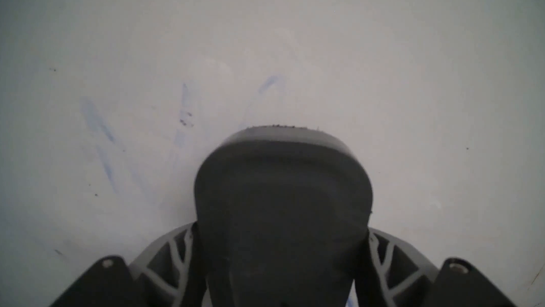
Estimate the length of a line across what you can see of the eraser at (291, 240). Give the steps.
Physical size: about 6.3 cm
Opposite edges: (199, 240), (365, 240)
Size in pixels = 365 - 199 = 166 px
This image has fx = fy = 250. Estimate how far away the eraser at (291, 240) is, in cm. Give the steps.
Distance = focal length * physical size / size in pixels = 250 * 6.3 / 166 = 9.5 cm
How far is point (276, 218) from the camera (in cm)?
8.5
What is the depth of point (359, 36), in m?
0.09
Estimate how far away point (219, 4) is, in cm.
8.3
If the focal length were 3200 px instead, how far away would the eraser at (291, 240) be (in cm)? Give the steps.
Distance = focal length * physical size / size in pixels = 3200 * 6.3 / 166 = 121.4 cm
